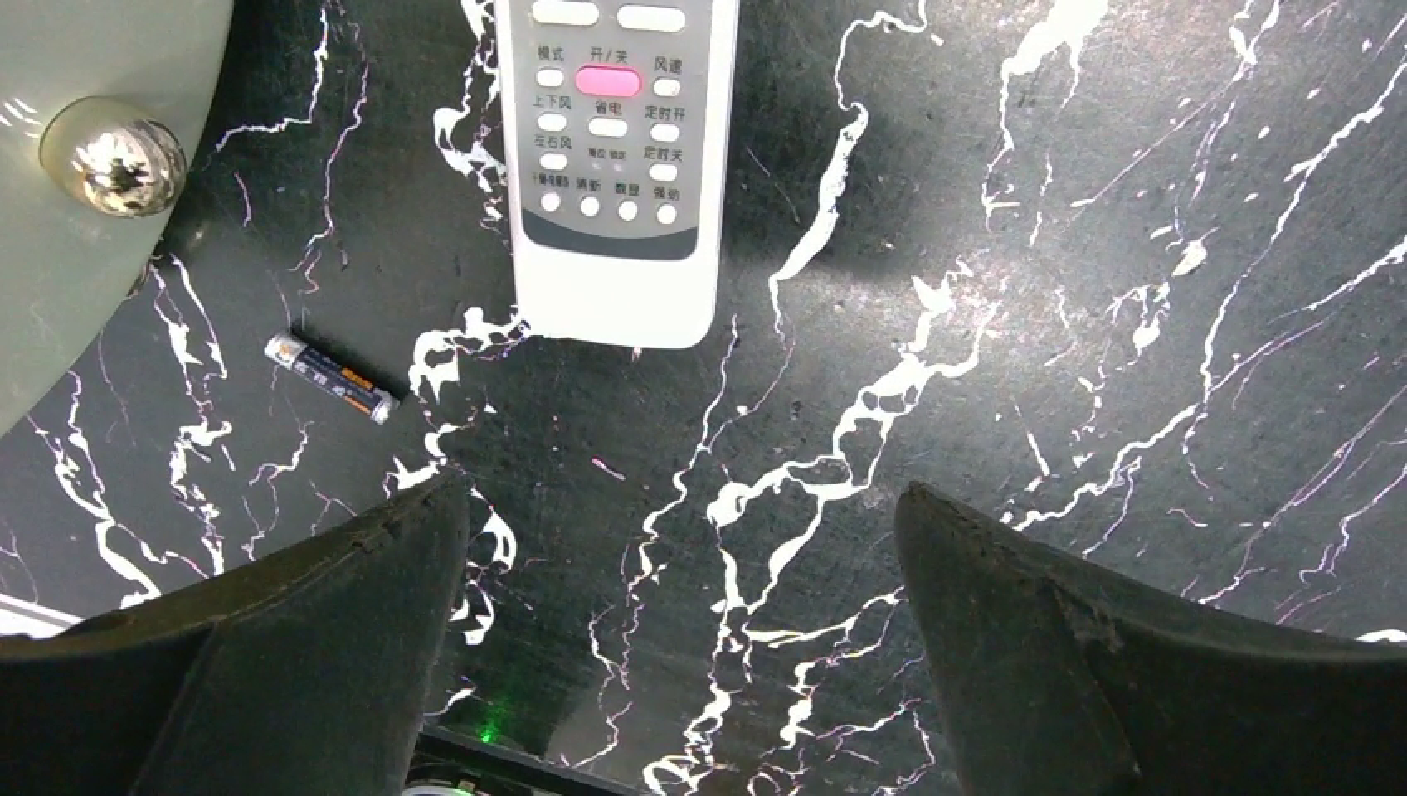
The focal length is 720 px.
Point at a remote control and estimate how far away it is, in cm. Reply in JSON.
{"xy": [613, 65], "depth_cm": 15.9}
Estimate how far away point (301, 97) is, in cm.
19.0
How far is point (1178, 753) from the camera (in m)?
0.065
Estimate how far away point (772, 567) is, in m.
0.254
